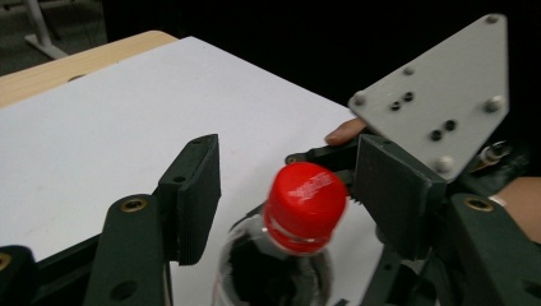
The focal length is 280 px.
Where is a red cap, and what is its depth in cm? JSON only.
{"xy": [305, 207], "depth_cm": 10.5}
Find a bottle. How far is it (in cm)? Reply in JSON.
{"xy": [274, 272], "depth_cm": 12.2}
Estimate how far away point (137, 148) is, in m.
0.353
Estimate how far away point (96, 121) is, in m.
0.369
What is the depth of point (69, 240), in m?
0.259
